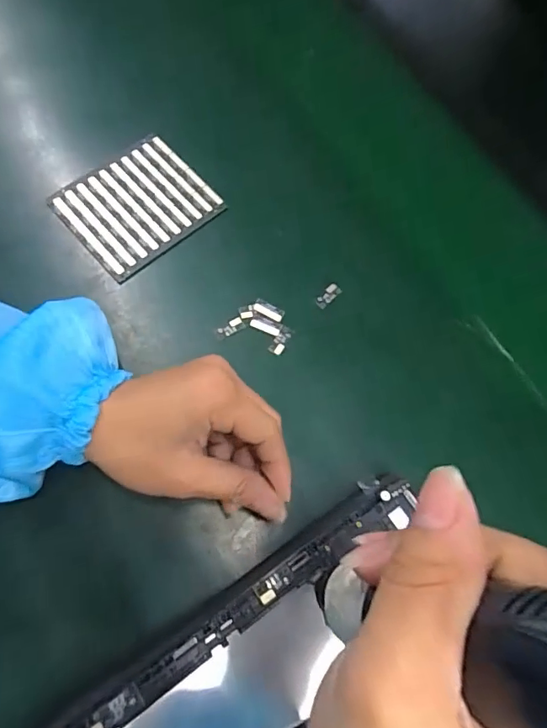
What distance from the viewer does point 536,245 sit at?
1.417 ft

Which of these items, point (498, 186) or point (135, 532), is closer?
point (135, 532)

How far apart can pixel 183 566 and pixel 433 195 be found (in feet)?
1.072

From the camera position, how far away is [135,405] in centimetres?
24.4

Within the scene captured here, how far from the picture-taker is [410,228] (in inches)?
16.42

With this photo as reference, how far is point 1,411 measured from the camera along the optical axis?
222 mm

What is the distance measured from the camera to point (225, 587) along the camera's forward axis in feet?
0.915

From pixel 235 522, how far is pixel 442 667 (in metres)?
0.183

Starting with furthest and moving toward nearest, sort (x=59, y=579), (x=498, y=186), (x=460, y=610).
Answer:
1. (x=498, y=186)
2. (x=59, y=579)
3. (x=460, y=610)

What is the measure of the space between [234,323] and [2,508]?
178mm

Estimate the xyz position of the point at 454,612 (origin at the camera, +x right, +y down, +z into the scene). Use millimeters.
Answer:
(42, 58, 126)

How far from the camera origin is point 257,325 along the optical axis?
0.328 meters

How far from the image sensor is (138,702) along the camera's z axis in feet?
0.775

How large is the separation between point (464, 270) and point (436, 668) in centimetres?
38.4

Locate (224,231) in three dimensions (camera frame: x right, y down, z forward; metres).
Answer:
(-0.037, -0.097, 0.344)

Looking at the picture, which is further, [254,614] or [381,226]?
[381,226]

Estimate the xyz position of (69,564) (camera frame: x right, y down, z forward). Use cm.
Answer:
(-11.7, 11.2, 27.7)

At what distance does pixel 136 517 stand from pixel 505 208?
366mm

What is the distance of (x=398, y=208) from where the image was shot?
1.328 ft

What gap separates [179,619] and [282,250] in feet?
0.780

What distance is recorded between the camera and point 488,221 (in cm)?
41.6

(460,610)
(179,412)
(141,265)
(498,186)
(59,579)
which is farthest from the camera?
(498,186)

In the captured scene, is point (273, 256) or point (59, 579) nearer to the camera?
point (59, 579)
